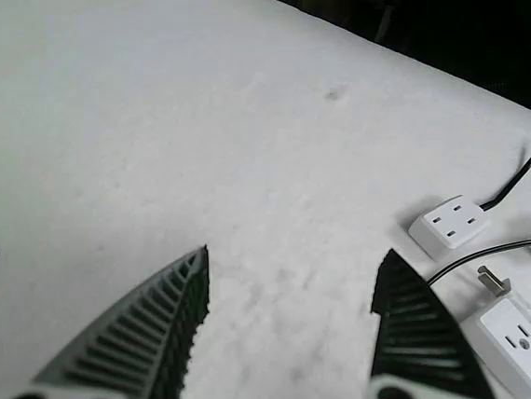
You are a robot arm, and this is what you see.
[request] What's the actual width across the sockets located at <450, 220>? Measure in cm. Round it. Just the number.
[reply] 3
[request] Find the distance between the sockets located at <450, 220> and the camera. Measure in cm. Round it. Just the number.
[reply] 28
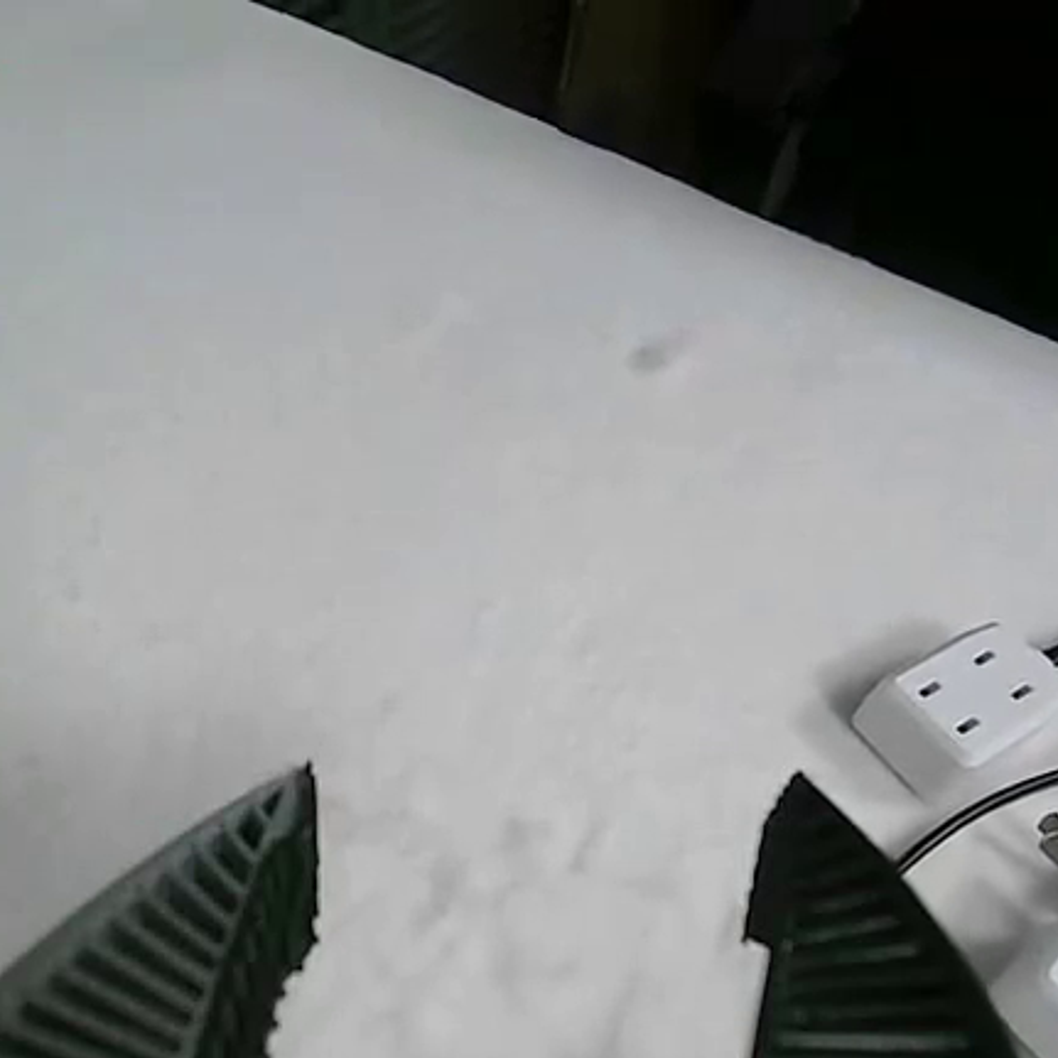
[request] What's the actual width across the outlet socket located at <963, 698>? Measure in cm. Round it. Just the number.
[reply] 3
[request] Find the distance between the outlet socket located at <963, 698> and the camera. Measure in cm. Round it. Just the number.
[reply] 27
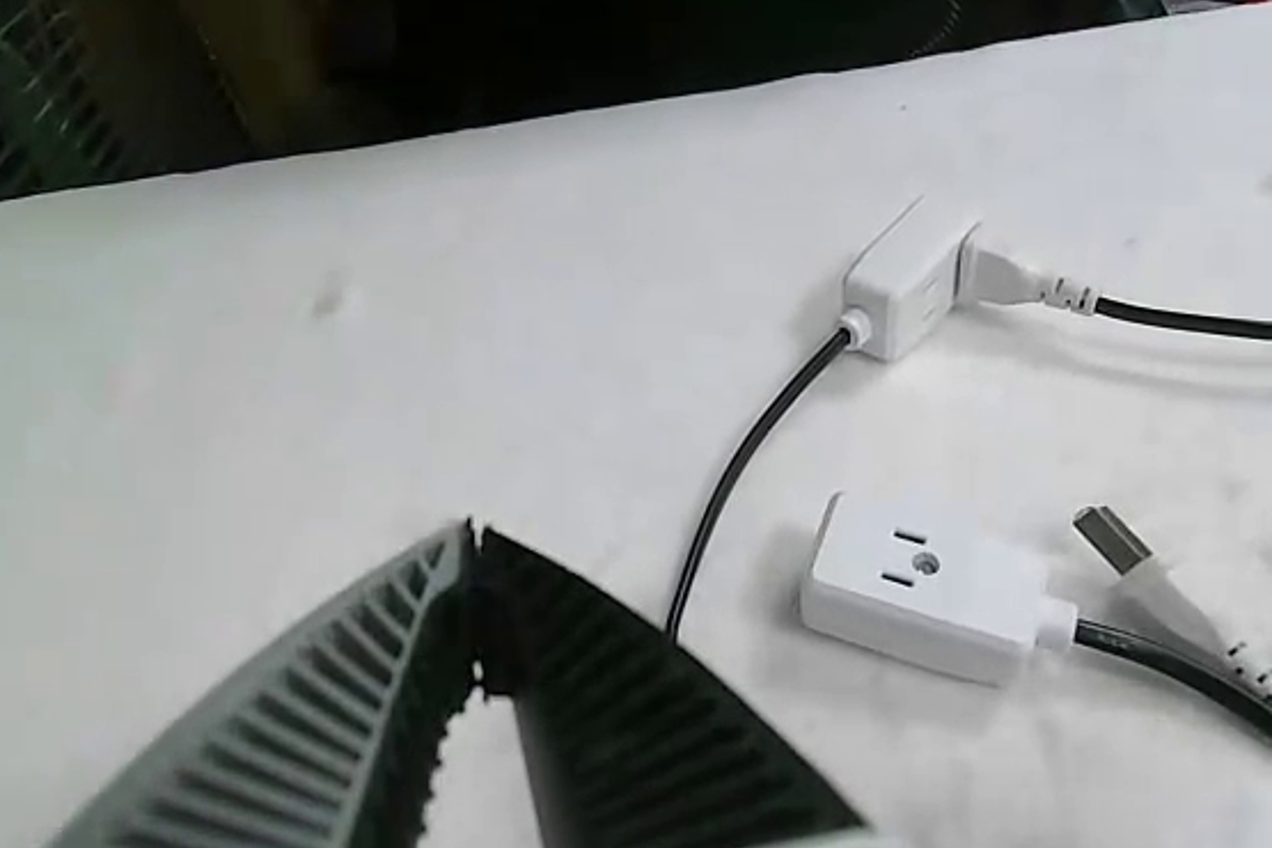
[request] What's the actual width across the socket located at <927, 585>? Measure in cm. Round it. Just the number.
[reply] 3
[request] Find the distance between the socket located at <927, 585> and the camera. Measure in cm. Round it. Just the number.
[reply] 23
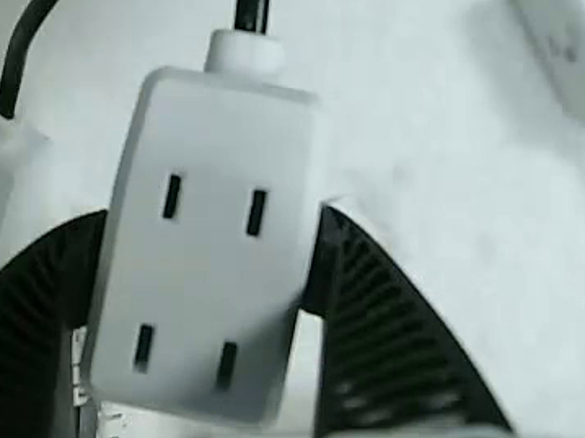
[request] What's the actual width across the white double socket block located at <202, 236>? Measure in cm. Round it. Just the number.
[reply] 3
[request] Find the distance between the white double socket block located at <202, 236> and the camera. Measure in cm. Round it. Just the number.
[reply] 11
